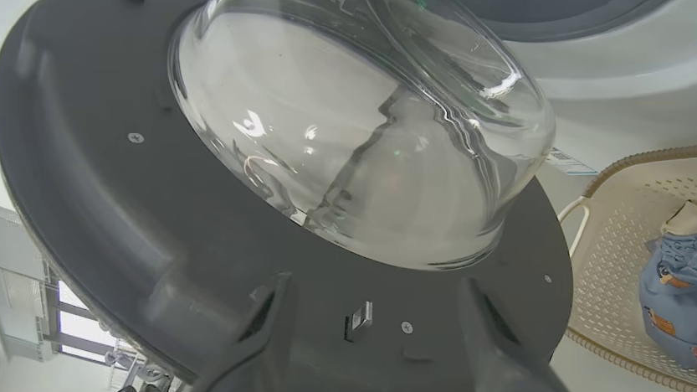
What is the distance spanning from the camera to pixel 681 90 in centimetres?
34.2

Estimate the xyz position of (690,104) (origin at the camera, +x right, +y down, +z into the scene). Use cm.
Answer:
(30.1, -8.1, 35.1)

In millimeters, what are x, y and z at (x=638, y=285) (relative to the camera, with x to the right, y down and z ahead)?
(367, 113, 503)

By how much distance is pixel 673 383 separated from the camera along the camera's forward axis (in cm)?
32.6

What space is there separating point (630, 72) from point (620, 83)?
18mm

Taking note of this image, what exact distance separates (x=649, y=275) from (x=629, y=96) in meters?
0.19

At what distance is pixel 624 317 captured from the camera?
494 mm

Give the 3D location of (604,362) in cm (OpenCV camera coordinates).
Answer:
(33.9, 22.0, 52.2)

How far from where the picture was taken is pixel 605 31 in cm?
33.9

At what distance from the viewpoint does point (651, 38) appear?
0.32m

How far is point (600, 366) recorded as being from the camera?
1.722 ft

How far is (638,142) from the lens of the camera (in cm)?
46.3

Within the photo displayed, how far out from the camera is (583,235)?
1.654ft

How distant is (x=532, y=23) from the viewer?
39.6 centimetres
